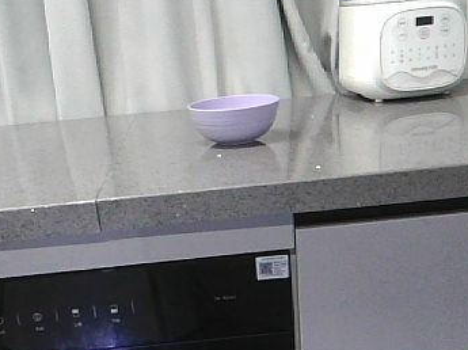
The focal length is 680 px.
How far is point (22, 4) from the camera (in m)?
1.324
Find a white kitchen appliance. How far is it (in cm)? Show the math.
Pixel: (403, 31)
Endpoints: (339, 23), (465, 23)
Span in the image = 465 - 339 = 126 px
Physical span: about 21.7 cm
Distance = focal length * physical span / span in the image = 680 * 21.7 / 126 = 117.1 cm
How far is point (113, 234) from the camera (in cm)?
81.2
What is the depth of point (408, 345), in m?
0.869
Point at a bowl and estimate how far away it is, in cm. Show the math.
Pixel: (235, 120)
Endpoints: (195, 124), (274, 115)
Span in the image = sqrt((274 - 195)^2 + (124 - 115)^2) = 80 px
Physical span: about 11.3 cm
Distance = focal length * physical span / span in the image = 680 * 11.3 / 80 = 96.1 cm
